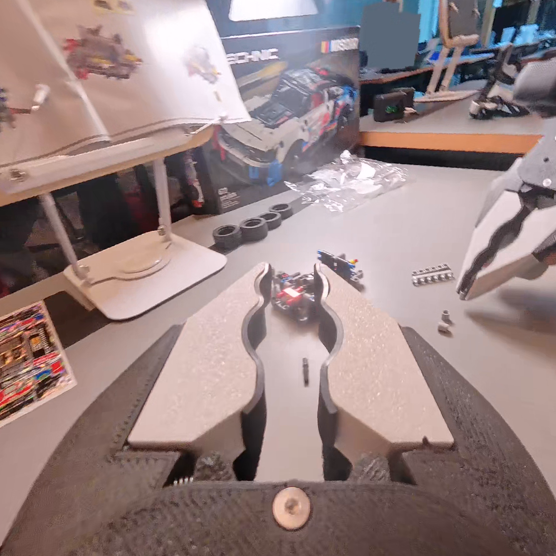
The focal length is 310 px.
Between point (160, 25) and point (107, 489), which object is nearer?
point (107, 489)

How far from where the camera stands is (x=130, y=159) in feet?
1.23

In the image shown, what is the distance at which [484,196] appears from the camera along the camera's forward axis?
51.6cm

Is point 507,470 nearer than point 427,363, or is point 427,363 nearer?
point 507,470

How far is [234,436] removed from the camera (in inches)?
2.63

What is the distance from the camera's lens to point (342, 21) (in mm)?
3511

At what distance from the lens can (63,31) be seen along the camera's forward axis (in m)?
0.34

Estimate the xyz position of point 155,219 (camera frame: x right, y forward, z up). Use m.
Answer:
(-0.809, 2.164, 0.380)

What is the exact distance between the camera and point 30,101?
314 mm

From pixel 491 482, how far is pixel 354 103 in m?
0.77

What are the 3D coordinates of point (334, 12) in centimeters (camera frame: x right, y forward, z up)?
(11.5, 63.7, 51.8)

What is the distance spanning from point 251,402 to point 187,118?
0.42 metres

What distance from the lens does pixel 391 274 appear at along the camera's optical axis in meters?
0.37

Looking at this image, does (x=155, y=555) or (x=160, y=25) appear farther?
(x=160, y=25)

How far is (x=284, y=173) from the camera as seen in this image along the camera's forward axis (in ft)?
2.16

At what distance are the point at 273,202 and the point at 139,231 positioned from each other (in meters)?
1.78

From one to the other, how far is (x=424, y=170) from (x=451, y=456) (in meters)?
0.72

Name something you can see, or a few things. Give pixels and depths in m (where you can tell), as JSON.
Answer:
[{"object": "Lego box", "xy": [292, 106], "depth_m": 0.610}, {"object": "clear plastic bag", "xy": [348, 182]}, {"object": "black pin", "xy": [305, 370], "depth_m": 0.262}, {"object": "part-built Lego assembly", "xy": [292, 296], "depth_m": 0.315}, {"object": "white stand", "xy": [148, 278], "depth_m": 0.436}]
